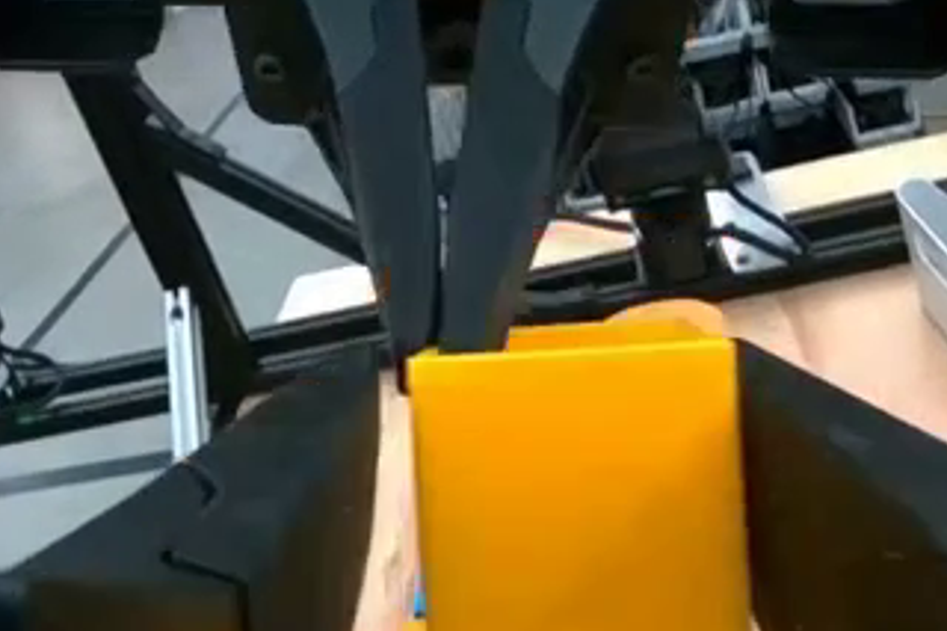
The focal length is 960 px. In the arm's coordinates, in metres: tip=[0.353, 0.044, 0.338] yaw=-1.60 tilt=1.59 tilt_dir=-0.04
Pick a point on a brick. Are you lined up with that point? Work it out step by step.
Brick: at (572, 490)
Where the gripper would land if it went straight down: (533, 376)
Error right in the picture ≈ 0.002 m
Error up in the picture ≈ -0.021 m
Picture right, in the arm's axes = (cos(yaw), sin(yaw)) = (cos(-1.60), sin(-1.60)) = (-0.029, -1.000)
Picture up, in the arm's axes = (-sin(yaw), cos(yaw)) = (1.000, -0.029)
Move = error right * picture right + error up * picture up = 0.002 * (-0.029, -1.000) + (-0.021) * (1.000, -0.029) = (-0.021, -0.001) m
Goal = tip + move = (0.353, 0.044) + (-0.021, -0.001) = (0.332, 0.043) m
Distance to move = sqrt((-0.021)^2 + (-0.001)^2) = 0.021 m
Lined up (within 0.02 m)? 0.021 >= 0.02, so no
